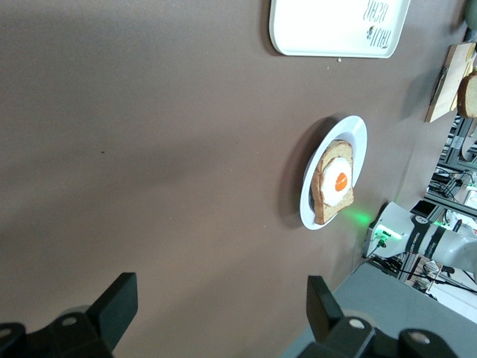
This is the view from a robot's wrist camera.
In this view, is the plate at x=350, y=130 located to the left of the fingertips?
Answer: no
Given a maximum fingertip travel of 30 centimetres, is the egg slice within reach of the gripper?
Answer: no
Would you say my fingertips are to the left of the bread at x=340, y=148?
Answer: yes
